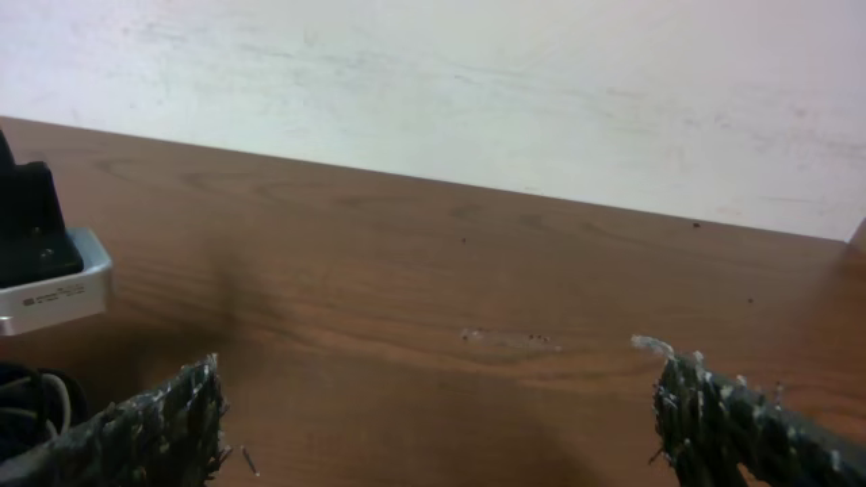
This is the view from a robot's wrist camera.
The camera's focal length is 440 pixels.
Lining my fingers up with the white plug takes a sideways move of 6 inches left.
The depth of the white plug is 7 inches.
